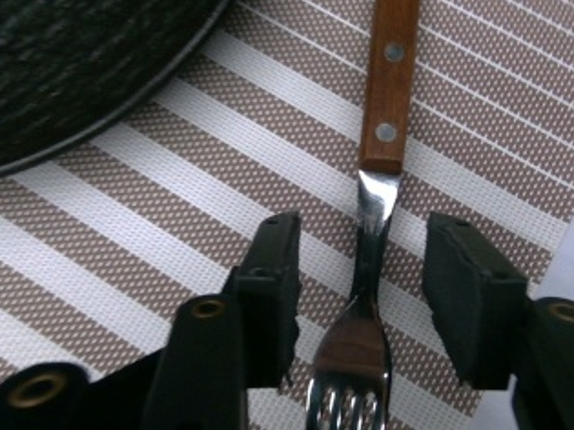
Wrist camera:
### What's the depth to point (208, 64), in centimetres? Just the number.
14.0

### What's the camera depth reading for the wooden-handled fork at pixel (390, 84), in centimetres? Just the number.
11.7

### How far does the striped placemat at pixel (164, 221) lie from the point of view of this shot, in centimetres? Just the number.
13.2

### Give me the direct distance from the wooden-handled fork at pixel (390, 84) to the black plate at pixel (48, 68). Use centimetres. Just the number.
10.4

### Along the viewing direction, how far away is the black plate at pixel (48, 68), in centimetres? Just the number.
12.6

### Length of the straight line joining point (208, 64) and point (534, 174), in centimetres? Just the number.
11.7

